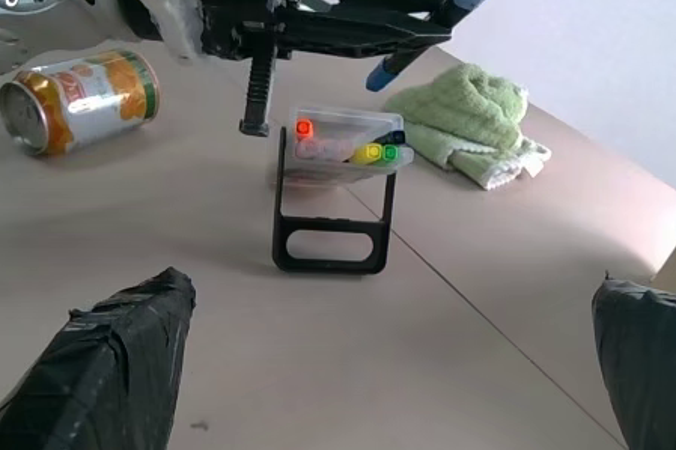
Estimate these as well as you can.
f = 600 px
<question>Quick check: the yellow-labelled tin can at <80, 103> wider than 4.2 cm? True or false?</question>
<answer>true</answer>
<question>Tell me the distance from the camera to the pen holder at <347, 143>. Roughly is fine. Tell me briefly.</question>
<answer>Estimated at 35 cm.</answer>
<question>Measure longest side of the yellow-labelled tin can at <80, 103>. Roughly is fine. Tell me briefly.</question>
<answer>Estimated 11 cm.</answer>
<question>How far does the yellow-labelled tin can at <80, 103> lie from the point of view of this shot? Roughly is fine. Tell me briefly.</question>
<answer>42 cm.</answer>
